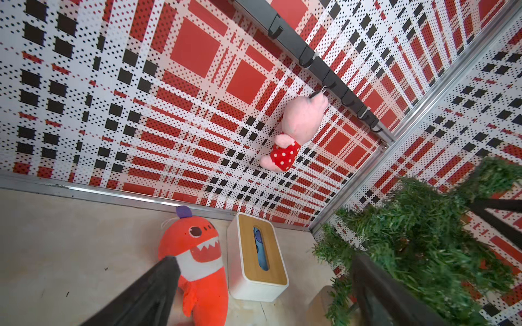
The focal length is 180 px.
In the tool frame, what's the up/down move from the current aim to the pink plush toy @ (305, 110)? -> Up 0.3cm.
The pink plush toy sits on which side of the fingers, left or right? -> Right.
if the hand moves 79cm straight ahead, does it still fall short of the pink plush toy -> No.
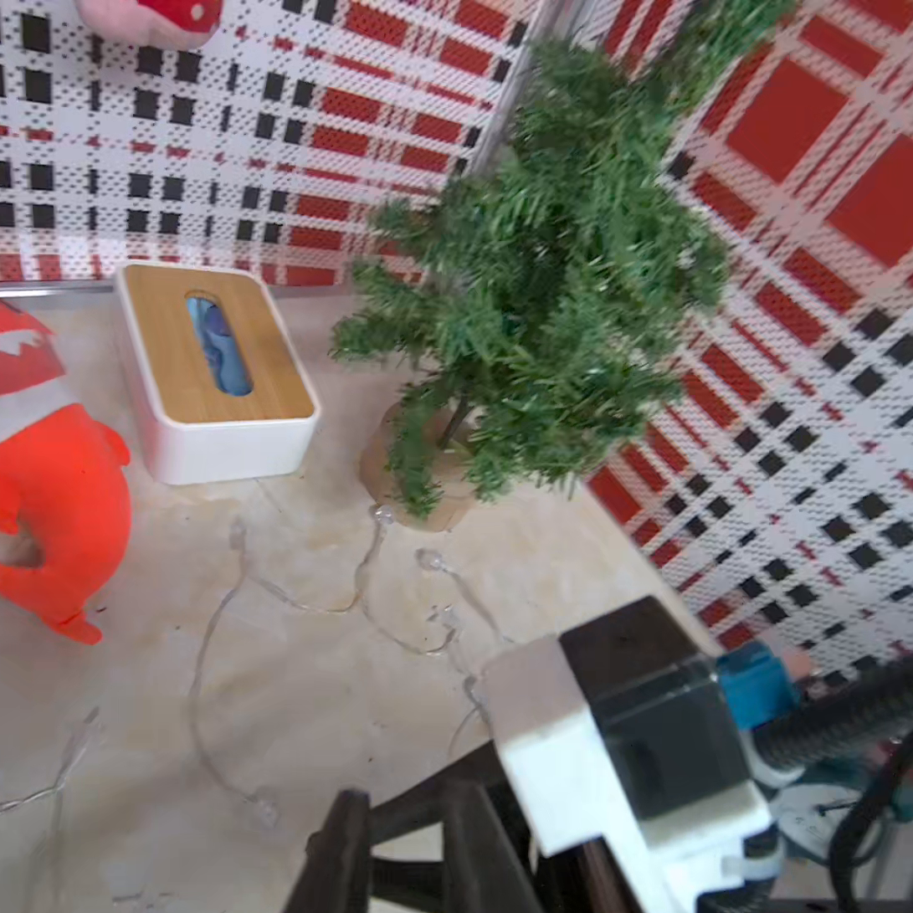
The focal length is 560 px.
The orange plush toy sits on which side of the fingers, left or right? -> Left.
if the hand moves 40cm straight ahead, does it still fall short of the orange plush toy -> No.
